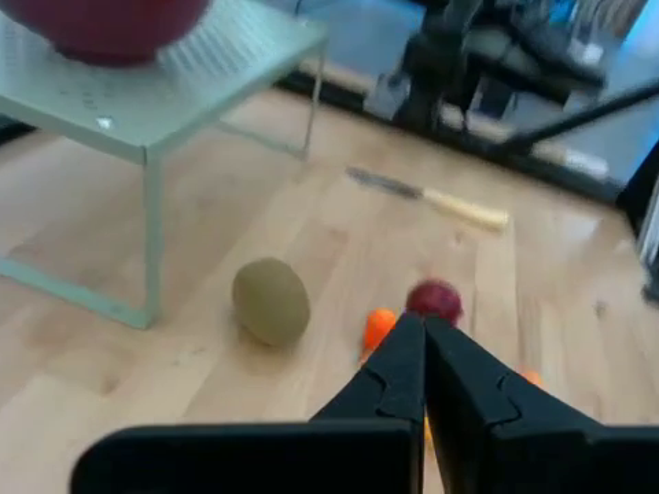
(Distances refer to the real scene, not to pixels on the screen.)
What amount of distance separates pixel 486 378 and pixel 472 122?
757mm

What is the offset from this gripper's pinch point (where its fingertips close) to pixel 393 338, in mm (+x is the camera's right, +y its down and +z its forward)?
(-9, -2, -19)

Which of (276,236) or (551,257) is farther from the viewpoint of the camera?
(551,257)

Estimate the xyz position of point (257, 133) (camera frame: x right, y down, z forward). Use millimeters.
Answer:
(-91, -146, 588)

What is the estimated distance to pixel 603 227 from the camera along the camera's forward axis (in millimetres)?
603

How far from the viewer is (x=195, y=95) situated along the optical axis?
30.4cm

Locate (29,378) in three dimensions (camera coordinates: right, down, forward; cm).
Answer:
(-18.7, 8.3, 29.7)

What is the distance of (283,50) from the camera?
0.407 m

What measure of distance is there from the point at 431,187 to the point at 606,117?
278 mm

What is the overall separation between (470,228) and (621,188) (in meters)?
0.338

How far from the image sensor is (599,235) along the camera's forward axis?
1.917 ft

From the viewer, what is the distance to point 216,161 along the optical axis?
1.717ft

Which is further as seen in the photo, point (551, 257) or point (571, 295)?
point (551, 257)

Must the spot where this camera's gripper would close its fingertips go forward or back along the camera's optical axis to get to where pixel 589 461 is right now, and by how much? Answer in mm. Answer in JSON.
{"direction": "back", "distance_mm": 74}

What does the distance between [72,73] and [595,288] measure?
1.737 feet

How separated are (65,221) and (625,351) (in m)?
0.539

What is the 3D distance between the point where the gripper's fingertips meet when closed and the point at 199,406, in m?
0.236

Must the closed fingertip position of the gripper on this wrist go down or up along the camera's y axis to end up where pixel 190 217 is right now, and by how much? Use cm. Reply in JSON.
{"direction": "up", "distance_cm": 4.8}

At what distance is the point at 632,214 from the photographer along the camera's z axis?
64.0 cm

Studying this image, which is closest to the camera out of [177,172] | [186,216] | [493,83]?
[186,216]

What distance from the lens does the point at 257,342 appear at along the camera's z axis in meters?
0.347

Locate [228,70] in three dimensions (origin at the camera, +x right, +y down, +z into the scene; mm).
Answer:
(-75, -133, 345)

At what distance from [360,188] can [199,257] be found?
220 mm

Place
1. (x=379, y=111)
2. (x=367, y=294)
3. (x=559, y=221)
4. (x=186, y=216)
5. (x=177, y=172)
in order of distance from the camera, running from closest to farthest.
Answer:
(x=367, y=294)
(x=186, y=216)
(x=177, y=172)
(x=559, y=221)
(x=379, y=111)

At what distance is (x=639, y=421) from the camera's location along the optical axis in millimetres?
352

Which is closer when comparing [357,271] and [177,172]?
[357,271]

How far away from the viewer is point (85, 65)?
302 millimetres
